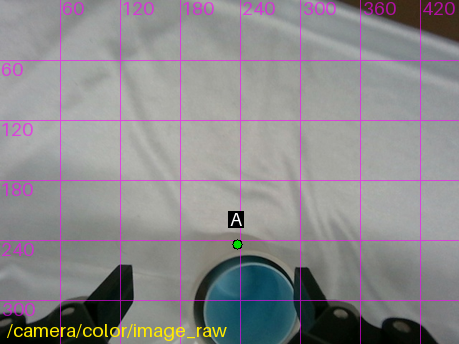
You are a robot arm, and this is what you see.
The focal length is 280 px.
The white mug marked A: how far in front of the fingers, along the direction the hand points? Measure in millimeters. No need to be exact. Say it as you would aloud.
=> One hundred thirty-six millimetres.
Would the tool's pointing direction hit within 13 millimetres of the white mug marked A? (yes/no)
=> No.
